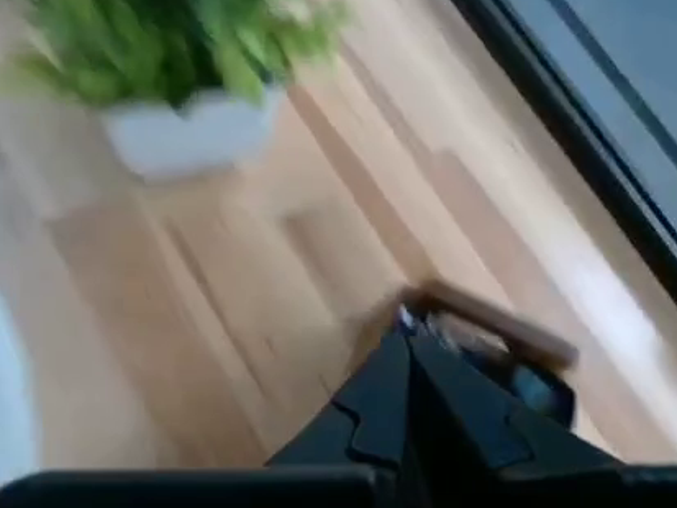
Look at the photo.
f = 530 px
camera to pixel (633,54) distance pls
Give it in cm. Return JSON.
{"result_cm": 163}

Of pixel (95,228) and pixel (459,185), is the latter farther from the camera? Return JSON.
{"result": true}

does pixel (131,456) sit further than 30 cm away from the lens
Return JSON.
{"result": false}

